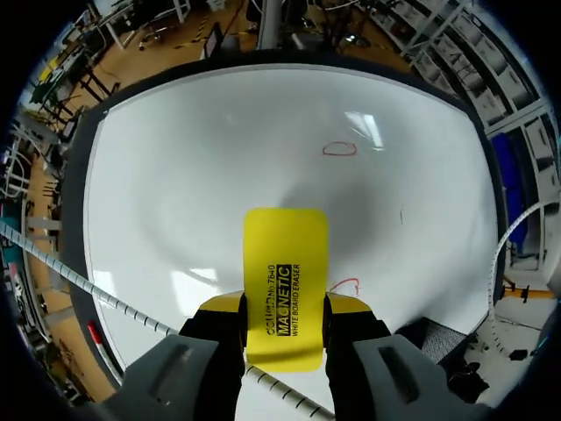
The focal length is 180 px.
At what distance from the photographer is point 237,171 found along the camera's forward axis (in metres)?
0.184

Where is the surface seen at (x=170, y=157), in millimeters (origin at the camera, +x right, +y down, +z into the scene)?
(-133, -66, 178)

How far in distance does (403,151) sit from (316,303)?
23.7 cm

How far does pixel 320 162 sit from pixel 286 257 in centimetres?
13.4

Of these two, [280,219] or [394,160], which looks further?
[394,160]

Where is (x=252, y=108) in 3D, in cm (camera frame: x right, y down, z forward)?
(-3.9, -12.8, 19.4)

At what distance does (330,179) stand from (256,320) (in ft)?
0.514

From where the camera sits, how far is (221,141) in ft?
0.610

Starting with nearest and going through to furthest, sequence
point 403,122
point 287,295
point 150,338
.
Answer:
point 287,295, point 150,338, point 403,122

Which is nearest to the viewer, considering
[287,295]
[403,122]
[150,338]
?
[287,295]

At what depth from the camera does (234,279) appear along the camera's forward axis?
6.79 inches

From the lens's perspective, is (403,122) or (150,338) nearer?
(150,338)

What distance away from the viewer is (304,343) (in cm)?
8.4

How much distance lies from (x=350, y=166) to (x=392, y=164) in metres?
0.066

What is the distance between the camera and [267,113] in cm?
19.5

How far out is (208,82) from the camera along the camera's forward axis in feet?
0.634

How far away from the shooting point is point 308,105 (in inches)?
7.95

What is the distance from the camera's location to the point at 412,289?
0.192 metres

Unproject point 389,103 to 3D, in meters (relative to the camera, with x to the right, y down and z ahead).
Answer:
(0.166, -0.177, 0.220)

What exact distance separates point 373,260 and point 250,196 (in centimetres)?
15.4

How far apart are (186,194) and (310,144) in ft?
0.482

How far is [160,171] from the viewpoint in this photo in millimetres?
175

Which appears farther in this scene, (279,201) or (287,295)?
(279,201)
